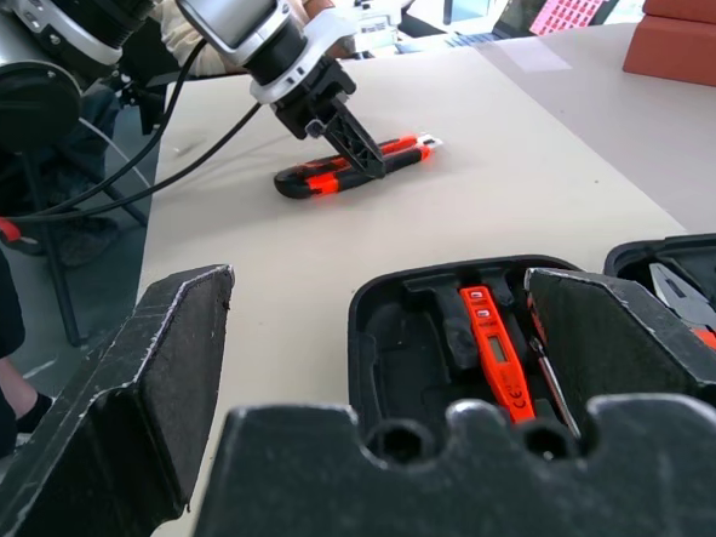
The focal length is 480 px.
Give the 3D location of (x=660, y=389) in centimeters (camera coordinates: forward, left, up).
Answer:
(6.3, -4.0, -1.6)

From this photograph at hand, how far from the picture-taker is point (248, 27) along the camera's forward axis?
31.4cm

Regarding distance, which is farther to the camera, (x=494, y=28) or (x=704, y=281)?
(x=494, y=28)

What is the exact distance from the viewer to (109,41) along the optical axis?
30.3 centimetres

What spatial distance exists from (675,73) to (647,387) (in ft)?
1.999

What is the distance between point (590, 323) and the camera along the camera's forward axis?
0.079 metres

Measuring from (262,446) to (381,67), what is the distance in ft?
2.021

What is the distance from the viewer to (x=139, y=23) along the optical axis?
30.7 centimetres

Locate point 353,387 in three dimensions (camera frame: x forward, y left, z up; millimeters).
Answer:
(227, 2, -56)

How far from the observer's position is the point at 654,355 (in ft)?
0.209

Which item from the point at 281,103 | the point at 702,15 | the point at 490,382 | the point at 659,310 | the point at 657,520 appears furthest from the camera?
the point at 702,15

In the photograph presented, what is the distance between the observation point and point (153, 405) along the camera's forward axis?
0.196ft

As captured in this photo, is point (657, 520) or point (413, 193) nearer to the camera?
point (657, 520)

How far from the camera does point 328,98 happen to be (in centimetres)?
35.2

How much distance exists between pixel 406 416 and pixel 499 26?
1207 mm

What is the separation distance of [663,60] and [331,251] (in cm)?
46.3

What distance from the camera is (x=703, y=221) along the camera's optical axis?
0.352m

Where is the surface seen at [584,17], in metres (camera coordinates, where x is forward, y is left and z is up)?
(0.938, -0.446, 0.493)

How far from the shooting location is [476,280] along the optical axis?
286mm

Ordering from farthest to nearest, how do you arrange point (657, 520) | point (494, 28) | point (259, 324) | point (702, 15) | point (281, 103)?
1. point (494, 28)
2. point (702, 15)
3. point (281, 103)
4. point (259, 324)
5. point (657, 520)

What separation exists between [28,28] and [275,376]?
260mm

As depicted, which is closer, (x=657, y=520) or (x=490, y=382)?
(x=657, y=520)
